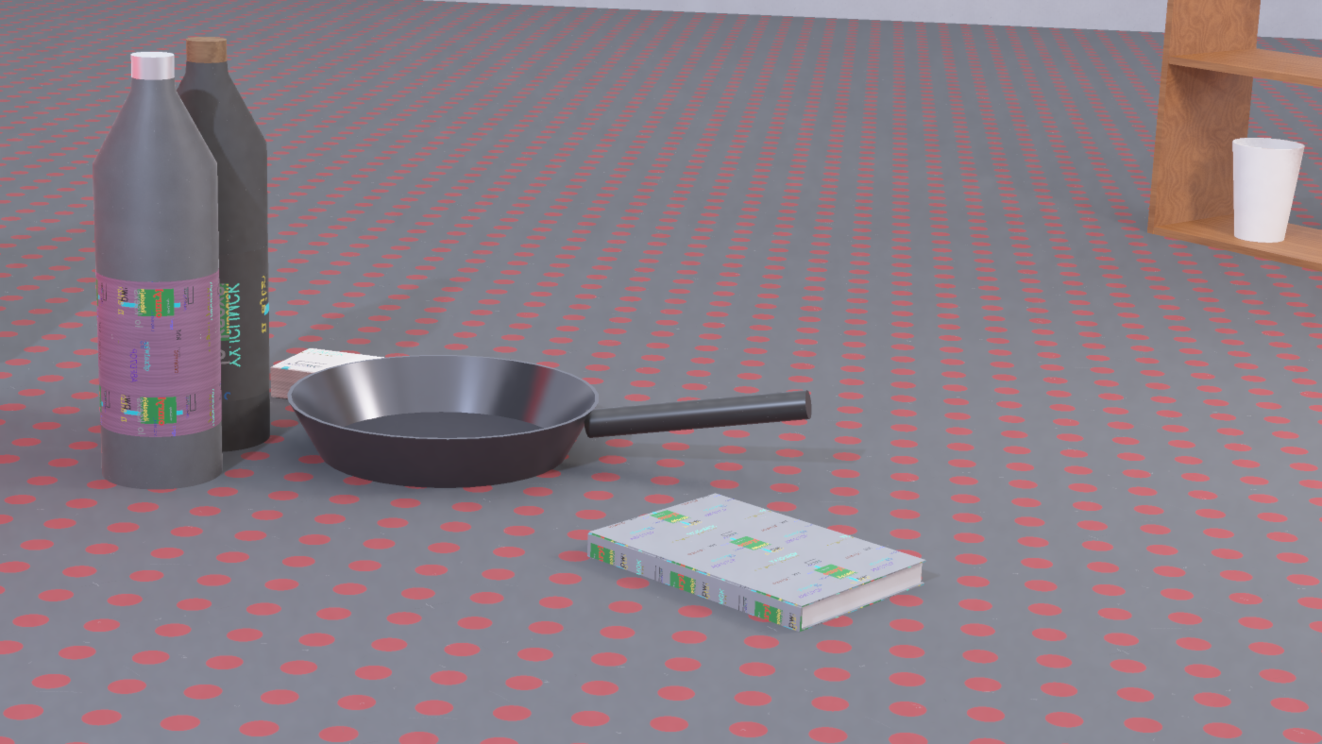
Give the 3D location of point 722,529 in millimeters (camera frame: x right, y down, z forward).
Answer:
(42, 108, 1607)

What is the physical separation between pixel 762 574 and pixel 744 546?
0.182ft

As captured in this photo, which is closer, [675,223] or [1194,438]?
[1194,438]

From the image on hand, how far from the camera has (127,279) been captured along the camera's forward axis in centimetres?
166.6

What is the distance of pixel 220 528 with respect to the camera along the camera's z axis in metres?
1.627

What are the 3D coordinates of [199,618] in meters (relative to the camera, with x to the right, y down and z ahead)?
(-0.288, 0.154, 1.461)

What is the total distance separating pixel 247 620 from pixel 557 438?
0.357 metres

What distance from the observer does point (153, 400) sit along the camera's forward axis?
168.7cm

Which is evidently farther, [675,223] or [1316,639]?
[675,223]

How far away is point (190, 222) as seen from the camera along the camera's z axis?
5.466 feet

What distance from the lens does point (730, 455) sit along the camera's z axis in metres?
1.833

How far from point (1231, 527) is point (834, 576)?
352 mm

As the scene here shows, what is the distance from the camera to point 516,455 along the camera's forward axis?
1.729 meters

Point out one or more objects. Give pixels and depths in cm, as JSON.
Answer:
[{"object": "pan", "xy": [482, 412], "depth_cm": 190.9}]

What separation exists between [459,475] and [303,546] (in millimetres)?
164

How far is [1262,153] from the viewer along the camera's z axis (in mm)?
2636

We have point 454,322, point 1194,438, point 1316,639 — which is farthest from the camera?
point 454,322

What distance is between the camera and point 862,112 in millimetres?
3579
